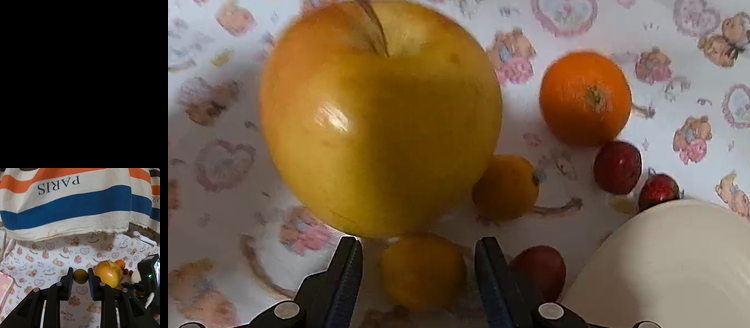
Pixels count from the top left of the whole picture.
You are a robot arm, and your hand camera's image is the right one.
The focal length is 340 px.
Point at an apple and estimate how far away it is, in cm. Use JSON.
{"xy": [380, 121], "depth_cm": 8.8}
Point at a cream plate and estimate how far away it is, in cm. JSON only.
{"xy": [690, 293], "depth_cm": 11.3}
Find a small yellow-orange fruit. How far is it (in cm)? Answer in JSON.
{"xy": [423, 271], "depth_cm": 10.6}
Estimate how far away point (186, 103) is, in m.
0.177
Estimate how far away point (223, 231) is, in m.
0.133
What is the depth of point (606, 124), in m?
0.146
